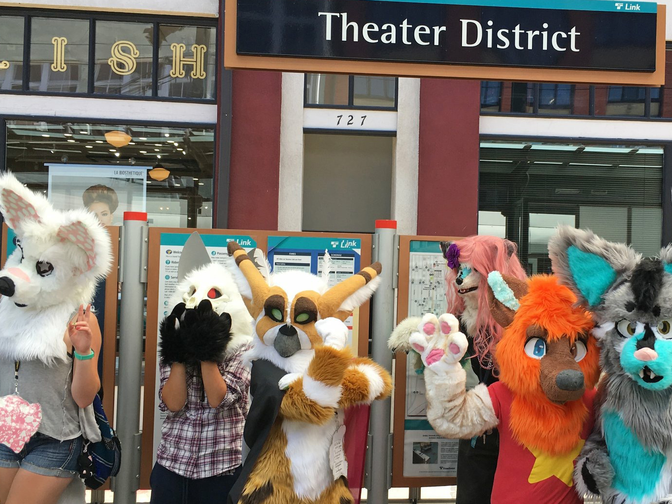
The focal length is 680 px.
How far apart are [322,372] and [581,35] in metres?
1.77

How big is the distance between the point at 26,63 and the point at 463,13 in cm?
687

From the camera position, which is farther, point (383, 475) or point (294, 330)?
point (383, 475)

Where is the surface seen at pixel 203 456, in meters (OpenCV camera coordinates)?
(-0.57, 0.88, 2.95)

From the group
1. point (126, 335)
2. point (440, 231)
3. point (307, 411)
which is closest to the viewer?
point (307, 411)

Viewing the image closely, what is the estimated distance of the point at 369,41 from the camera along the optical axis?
9.35ft

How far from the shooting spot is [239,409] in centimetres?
302

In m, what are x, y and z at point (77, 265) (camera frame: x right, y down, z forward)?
(-1.11, 0.06, 2.98)

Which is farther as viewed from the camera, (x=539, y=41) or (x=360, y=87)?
(x=360, y=87)

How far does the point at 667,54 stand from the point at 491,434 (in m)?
7.28

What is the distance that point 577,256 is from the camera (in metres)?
2.58

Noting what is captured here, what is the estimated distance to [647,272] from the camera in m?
2.43

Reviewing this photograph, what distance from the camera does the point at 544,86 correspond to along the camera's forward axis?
8363mm

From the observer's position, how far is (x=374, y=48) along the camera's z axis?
9.38 feet

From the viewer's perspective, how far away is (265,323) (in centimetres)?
260

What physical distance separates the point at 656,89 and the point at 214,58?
552 cm

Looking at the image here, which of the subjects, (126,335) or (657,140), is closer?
(126,335)

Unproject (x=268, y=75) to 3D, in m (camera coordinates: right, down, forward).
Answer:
(-0.80, -2.10, 8.15)

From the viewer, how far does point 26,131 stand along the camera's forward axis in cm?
816

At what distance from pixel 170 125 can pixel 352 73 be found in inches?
228

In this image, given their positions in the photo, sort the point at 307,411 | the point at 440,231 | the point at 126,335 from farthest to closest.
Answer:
the point at 440,231
the point at 126,335
the point at 307,411

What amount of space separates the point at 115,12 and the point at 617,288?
7366mm

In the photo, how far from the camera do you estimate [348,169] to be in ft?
28.6
